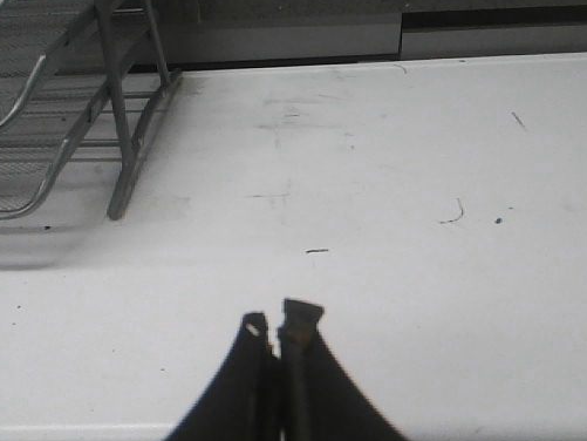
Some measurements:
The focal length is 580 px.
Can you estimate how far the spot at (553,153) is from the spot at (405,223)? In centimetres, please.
17 centimetres
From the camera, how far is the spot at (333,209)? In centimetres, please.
43 centimetres
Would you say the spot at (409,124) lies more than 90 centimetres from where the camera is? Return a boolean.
False
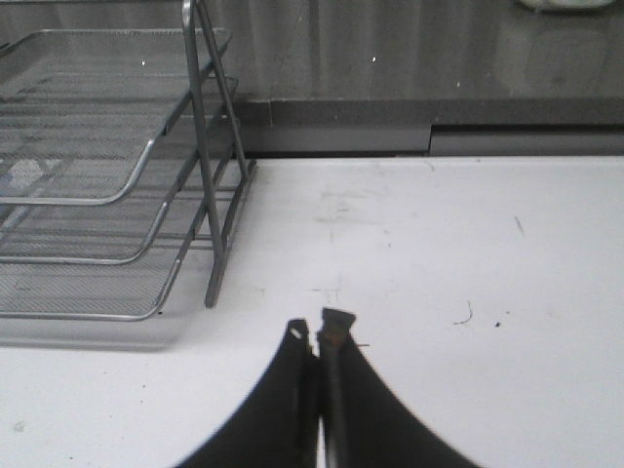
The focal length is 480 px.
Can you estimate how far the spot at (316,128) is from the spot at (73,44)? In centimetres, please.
33 centimetres
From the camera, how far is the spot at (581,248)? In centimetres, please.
53 centimetres
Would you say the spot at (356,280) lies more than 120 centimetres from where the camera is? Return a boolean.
False
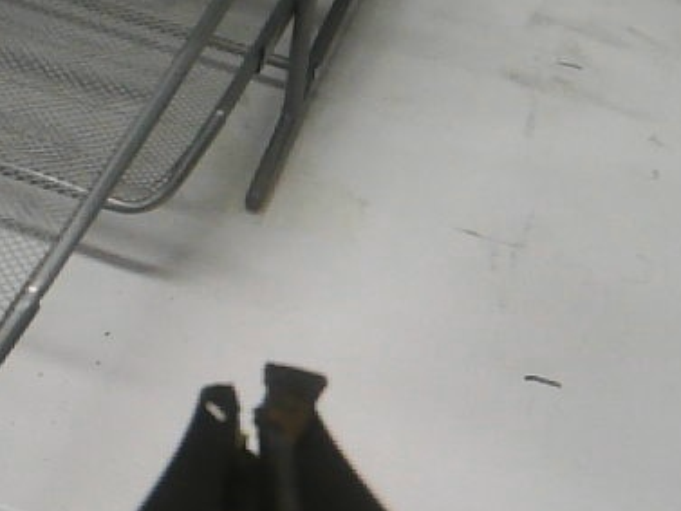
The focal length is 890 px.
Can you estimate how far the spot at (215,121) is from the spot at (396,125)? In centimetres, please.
14 centimetres
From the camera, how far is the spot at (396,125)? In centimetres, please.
49 centimetres
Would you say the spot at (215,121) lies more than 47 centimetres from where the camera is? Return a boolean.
False
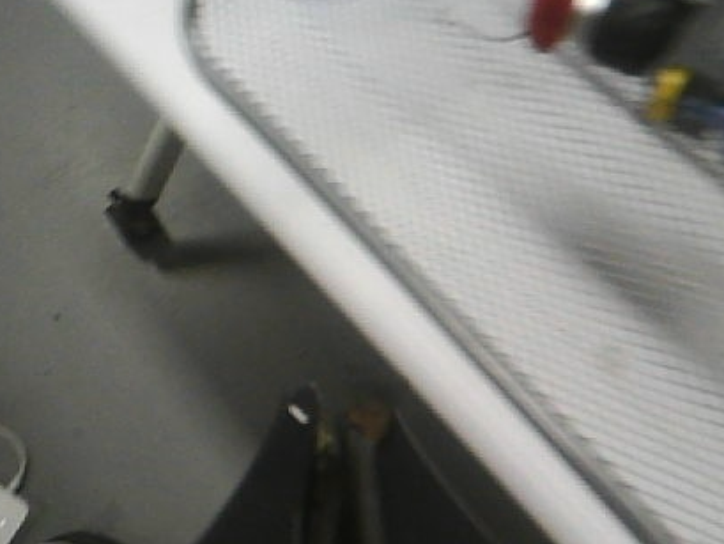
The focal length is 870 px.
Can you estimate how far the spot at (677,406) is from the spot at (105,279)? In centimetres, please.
108 centimetres
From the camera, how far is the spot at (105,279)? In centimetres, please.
125 centimetres
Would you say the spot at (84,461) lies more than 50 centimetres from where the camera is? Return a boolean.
True
